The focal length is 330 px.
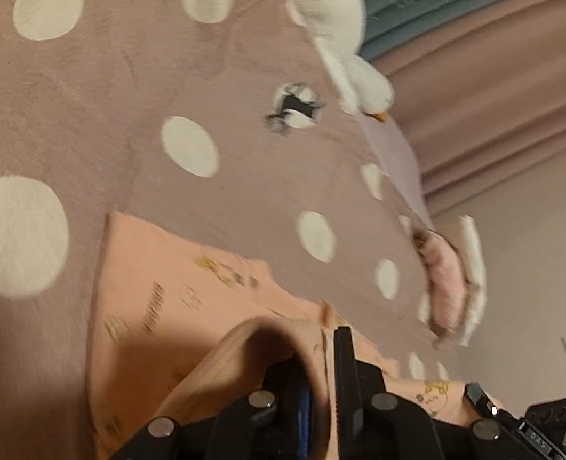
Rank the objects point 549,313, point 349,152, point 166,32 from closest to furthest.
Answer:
point 166,32
point 349,152
point 549,313

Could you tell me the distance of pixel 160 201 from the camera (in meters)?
0.23

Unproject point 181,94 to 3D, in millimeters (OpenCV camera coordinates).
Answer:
(-99, -129, 282)

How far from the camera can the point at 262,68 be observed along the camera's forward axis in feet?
1.18

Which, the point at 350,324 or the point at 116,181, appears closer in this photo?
the point at 116,181

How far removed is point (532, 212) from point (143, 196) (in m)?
1.44

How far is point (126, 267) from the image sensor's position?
0.553ft

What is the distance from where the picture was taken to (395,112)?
114.1 centimetres

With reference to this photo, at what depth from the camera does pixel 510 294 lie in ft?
3.34

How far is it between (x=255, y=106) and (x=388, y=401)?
34.7 cm

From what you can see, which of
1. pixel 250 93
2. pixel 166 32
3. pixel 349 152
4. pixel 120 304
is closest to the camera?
pixel 120 304

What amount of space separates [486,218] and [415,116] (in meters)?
0.55

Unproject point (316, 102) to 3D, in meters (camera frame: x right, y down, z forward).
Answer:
(0.041, -0.174, 0.420)

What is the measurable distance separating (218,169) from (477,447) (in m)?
0.29

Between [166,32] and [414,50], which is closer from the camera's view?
[166,32]

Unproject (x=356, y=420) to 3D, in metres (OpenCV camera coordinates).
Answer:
(0.017, 0.047, 0.070)

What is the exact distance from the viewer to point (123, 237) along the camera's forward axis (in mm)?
174

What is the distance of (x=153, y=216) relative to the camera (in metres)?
0.22

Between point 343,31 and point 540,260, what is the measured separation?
1.14 meters

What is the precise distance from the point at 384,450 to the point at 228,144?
0.30 metres

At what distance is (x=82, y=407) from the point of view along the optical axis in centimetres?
11.5

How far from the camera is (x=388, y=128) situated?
3.278 ft

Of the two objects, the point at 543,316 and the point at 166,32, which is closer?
the point at 166,32
